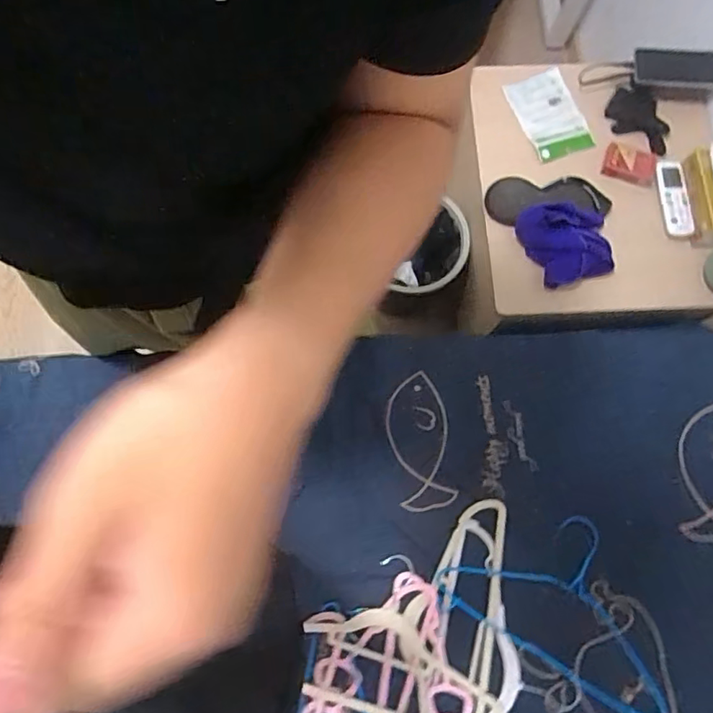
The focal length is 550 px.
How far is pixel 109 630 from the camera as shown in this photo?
0.160 m

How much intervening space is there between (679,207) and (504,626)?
0.677 meters

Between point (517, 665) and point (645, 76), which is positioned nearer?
point (517, 665)

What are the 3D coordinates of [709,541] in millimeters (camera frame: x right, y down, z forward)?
(518, 272, 803)

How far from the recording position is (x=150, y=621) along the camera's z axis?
0.166 m

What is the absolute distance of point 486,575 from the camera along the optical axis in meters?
0.808

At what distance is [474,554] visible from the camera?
0.820m

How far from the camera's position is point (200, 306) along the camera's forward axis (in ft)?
1.712

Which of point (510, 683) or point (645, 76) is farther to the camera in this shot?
point (645, 76)

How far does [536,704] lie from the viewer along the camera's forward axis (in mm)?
865

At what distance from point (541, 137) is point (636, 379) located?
43.4 cm

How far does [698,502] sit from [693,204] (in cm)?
45.0

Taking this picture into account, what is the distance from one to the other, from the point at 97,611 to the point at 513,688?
30.93 inches

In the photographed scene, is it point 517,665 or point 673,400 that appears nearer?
point 517,665

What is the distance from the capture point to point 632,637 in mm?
778

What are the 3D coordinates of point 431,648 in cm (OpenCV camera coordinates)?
(10.6, 41.6, 78.0)

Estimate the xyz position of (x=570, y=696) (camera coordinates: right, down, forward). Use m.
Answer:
(0.299, 0.474, 0.765)

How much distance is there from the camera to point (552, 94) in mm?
915

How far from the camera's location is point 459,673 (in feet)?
2.544

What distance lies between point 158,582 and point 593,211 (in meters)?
0.896

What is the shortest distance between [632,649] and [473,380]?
0.439 metres
